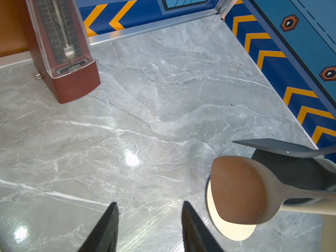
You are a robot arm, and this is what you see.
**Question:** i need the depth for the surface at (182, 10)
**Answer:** around 51.8 centimeters

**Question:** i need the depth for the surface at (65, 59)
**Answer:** around 21.5 centimeters

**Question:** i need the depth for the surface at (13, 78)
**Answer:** around 24.6 centimeters

